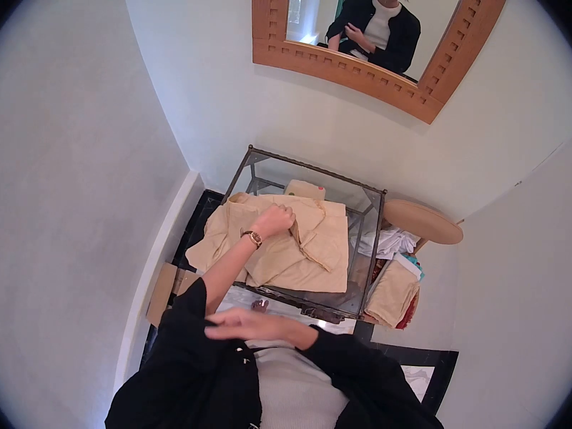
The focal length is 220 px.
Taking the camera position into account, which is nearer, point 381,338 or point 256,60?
point 256,60

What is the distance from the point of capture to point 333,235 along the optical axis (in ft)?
2.271

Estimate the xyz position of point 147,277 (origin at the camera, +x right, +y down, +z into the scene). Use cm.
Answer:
(-79.3, 36.1, 105.0)

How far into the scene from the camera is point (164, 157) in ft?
3.249

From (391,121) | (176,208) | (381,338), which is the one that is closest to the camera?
(391,121)

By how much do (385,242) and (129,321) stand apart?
1.450 metres

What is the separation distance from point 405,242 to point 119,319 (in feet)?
5.317

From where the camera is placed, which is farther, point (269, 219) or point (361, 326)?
point (361, 326)

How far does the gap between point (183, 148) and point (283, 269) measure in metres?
0.925

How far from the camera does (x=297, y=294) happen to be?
76.1 centimetres

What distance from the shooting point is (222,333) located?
25.9cm

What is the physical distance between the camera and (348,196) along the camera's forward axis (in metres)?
1.042

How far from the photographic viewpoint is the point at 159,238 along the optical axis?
44.72 inches

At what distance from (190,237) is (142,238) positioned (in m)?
0.515

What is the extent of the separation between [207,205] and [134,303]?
36.43 inches

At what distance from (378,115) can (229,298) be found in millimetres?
1341

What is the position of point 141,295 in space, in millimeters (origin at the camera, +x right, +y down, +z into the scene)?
(-838, 468, 1016)

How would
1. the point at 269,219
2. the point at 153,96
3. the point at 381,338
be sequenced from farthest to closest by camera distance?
the point at 381,338, the point at 153,96, the point at 269,219

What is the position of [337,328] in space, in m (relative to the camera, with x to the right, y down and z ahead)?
(0.365, 0.792, 1.358)

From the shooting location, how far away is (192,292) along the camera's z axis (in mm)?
336

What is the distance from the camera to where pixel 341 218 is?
73.7cm

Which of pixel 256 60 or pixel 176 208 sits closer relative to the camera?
pixel 256 60

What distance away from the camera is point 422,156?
2.184 ft
